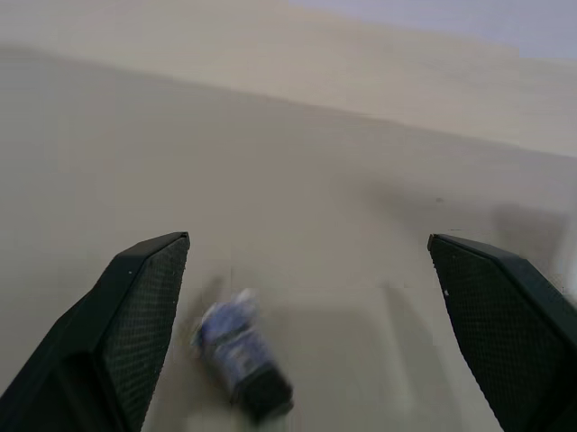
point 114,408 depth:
0.06 meters
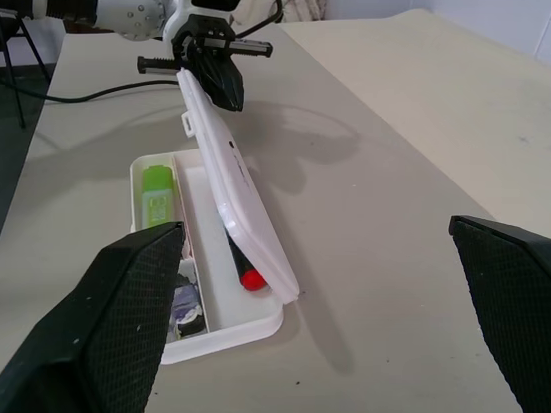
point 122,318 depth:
0.07 meters
